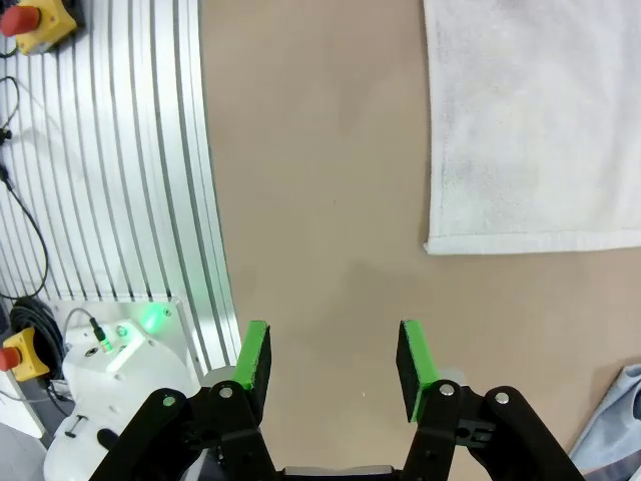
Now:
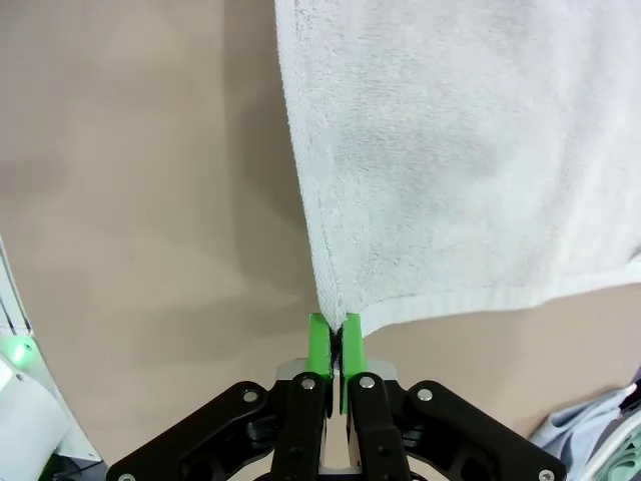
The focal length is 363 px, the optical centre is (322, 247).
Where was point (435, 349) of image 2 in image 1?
[538, 284]
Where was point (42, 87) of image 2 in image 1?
[267, 76]
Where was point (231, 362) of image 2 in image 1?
[395, 288]
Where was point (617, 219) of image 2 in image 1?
out of view
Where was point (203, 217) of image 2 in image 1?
[390, 173]
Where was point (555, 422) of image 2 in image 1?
[629, 373]
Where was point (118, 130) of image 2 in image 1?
[332, 111]
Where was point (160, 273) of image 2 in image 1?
[354, 214]
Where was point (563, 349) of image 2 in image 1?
[631, 299]
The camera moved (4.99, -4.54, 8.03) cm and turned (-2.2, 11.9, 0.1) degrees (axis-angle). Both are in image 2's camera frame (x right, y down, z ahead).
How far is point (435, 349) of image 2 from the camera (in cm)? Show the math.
In image 1: (538, 284)
Lens distortion: too large to triangulate
Depth ~ 21.7 cm
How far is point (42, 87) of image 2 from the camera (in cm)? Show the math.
In image 1: (267, 76)
Lens distortion: too large to triangulate
Depth ~ 11.9 cm
